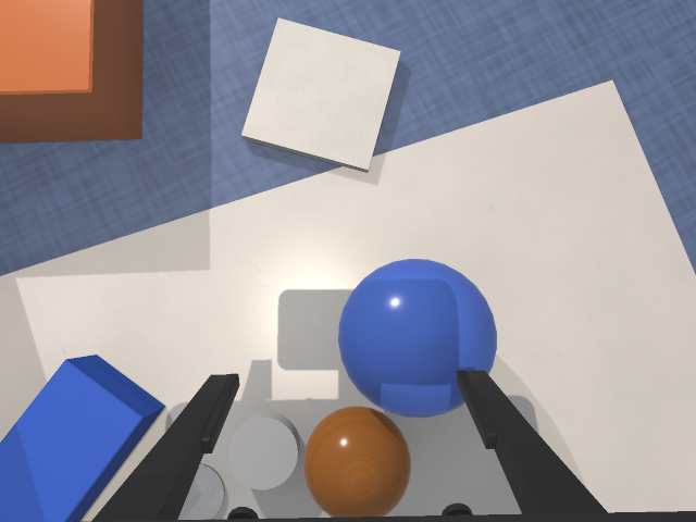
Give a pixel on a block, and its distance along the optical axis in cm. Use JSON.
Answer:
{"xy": [72, 442], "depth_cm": 16.5}

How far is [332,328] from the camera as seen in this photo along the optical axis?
196 millimetres

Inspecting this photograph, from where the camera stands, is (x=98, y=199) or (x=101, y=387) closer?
(x=101, y=387)

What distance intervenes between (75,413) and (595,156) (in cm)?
23.9

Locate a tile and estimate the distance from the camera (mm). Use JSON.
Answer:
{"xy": [321, 95], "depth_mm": 203}

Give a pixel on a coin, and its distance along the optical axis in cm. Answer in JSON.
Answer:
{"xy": [203, 495], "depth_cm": 18.4}

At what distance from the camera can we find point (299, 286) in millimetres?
198

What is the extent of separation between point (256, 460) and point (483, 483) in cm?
9.4

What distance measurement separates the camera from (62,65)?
0.529 feet

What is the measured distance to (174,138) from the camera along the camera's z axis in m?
0.205

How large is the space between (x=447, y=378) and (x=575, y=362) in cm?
8.7

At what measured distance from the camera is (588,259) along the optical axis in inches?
8.01

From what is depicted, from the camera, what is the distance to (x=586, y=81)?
215 mm

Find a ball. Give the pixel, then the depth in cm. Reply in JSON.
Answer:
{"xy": [415, 336], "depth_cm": 14.1}

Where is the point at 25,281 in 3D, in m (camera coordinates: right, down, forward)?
(-0.136, 0.008, 0.194)

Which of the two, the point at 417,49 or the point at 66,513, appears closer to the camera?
the point at 66,513

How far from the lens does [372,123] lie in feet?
0.665

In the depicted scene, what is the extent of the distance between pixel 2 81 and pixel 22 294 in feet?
0.279

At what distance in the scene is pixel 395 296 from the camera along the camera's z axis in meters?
0.147

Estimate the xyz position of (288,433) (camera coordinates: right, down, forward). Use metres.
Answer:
(-0.023, 0.067, 0.179)
